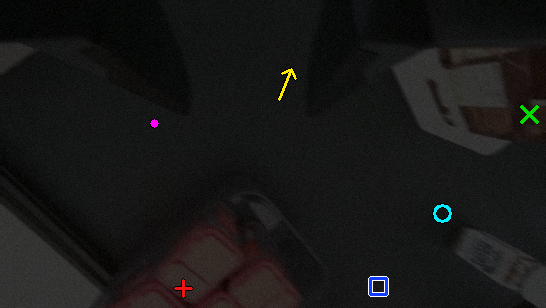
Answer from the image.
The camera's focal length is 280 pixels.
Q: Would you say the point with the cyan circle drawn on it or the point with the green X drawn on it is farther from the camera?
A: My answer is the point with the cyan circle drawn on it.
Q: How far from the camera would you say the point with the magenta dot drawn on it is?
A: The camera is 0.282 m from the point with the magenta dot drawn on it.
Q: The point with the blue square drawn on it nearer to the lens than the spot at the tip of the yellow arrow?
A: no
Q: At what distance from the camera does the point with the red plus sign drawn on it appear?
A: The camera is 0.234 m from the point with the red plus sign drawn on it.
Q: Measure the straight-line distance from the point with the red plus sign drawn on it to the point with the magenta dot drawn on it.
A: Looks like 0.160 m.
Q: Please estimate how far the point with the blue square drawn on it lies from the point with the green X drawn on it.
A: The distance is about 0.290 m.
